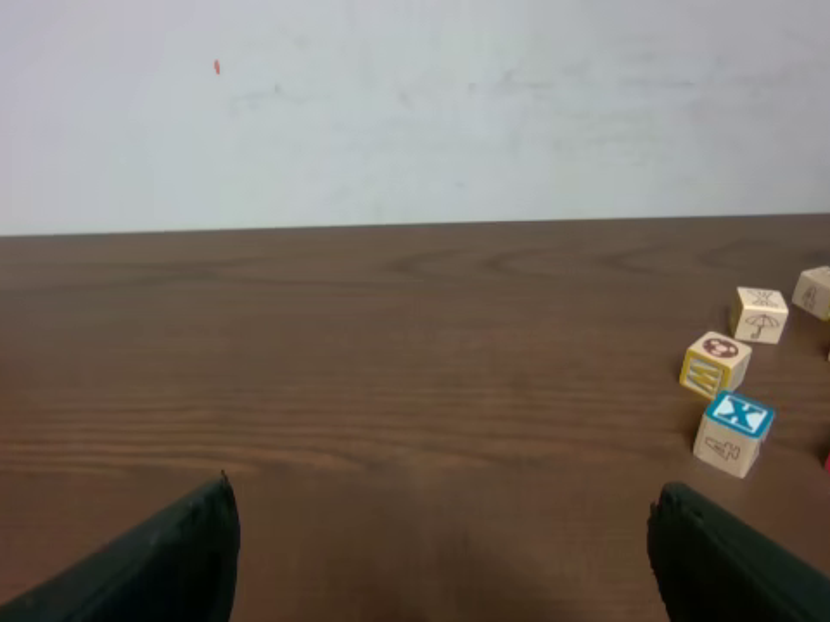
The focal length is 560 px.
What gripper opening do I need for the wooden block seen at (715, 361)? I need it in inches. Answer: Roughly 1.5 in.
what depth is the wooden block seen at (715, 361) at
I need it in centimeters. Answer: It's 34.5 cm away.
